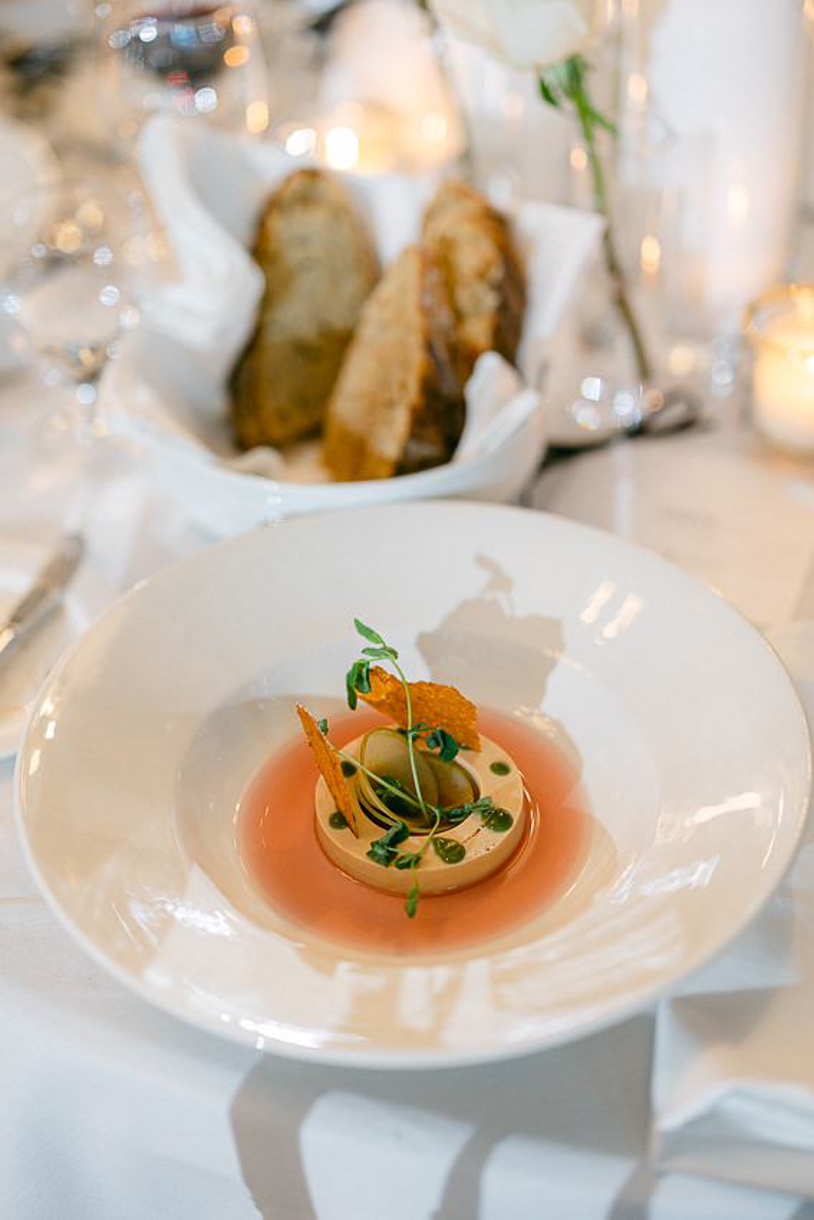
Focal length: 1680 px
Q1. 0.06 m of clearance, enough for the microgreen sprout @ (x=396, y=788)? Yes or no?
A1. yes

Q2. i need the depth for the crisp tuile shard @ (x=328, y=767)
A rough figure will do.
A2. 0.55 m

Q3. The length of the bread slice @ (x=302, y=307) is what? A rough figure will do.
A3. 0.13 m

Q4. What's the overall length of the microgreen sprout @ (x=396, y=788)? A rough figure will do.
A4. 0.10 m

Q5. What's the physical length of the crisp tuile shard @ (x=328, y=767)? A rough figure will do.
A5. 0.05 m

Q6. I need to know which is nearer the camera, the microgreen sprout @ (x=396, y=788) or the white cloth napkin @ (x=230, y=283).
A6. the microgreen sprout

